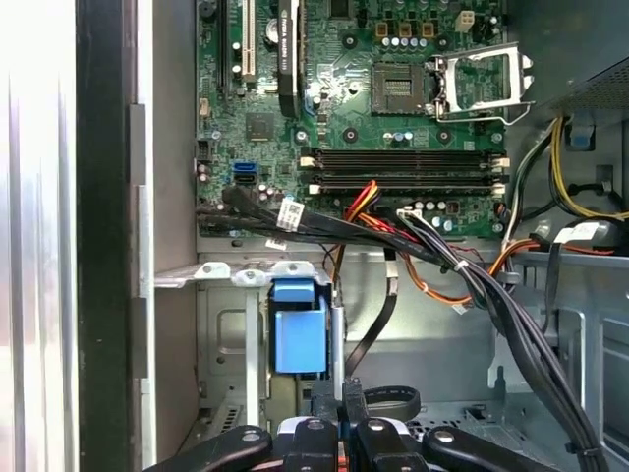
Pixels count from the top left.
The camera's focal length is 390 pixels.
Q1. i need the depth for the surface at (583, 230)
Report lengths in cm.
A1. 23.1 centimetres

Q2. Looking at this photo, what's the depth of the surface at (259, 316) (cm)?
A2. 17.4 centimetres

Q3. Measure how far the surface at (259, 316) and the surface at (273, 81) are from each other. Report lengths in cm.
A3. 20.5 centimetres

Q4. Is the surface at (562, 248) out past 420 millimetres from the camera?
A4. No

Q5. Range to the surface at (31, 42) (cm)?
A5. 31.3 centimetres

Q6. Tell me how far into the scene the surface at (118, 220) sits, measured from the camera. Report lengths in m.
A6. 0.147 metres

